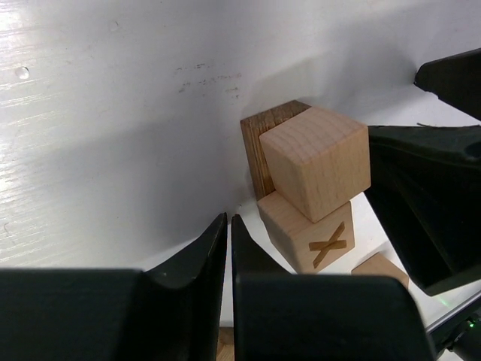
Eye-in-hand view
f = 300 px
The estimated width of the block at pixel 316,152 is 42 mm.
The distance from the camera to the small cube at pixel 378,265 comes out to 230 mm.
